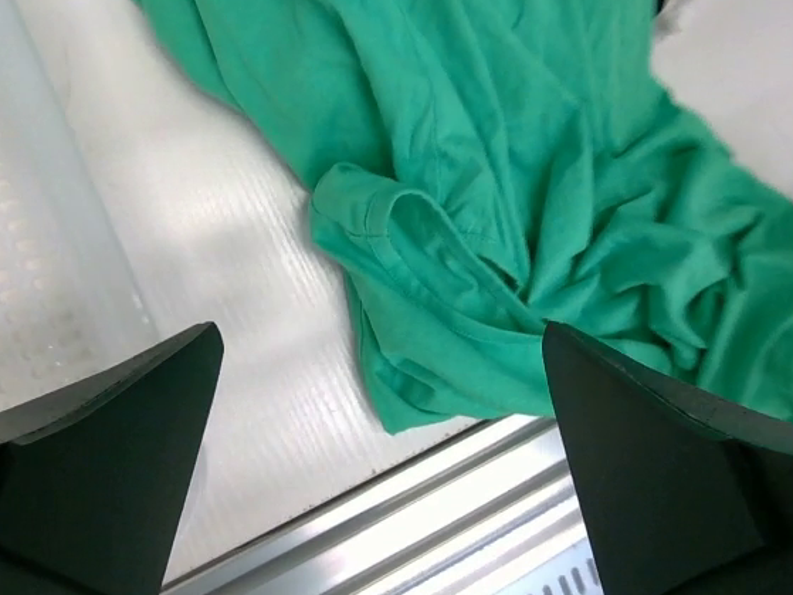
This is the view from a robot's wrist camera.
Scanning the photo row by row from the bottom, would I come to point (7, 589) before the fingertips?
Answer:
yes
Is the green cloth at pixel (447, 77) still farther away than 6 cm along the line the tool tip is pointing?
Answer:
yes
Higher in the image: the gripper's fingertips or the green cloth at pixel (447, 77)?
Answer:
the green cloth at pixel (447, 77)
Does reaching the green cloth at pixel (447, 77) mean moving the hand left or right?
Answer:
right
